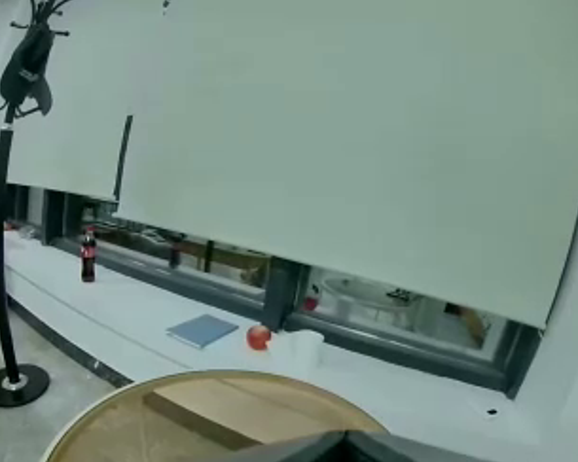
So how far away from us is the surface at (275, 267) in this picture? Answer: 1018 mm
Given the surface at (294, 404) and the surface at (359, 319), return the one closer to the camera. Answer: the surface at (294, 404)
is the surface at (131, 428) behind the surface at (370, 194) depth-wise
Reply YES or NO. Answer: NO
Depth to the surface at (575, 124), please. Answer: 619 mm
